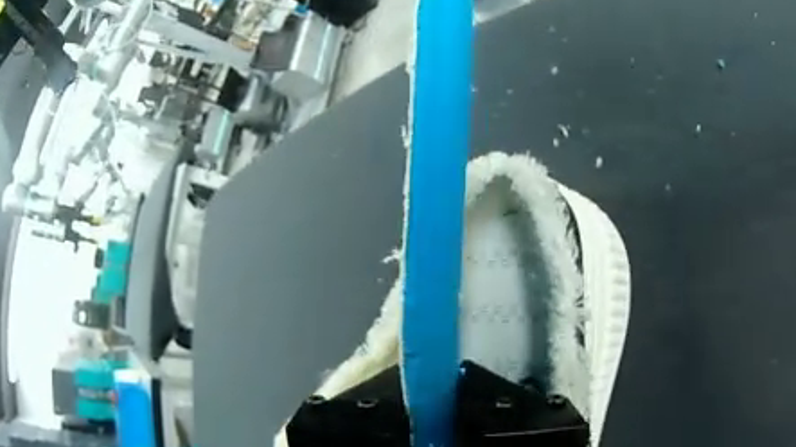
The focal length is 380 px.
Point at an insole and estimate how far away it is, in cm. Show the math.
Position in the image: (439, 149)
Edge pixels: (403, 282), (459, 282)
Size in pixels = 459 - 403 = 56 px
Physical size ≈ 1.3 cm
Distance = focal length * physical size / size in pixels = 380 * 1.3 / 56 = 8.8 cm
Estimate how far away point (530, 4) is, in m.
0.203
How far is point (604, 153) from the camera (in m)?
0.157
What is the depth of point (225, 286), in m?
0.409
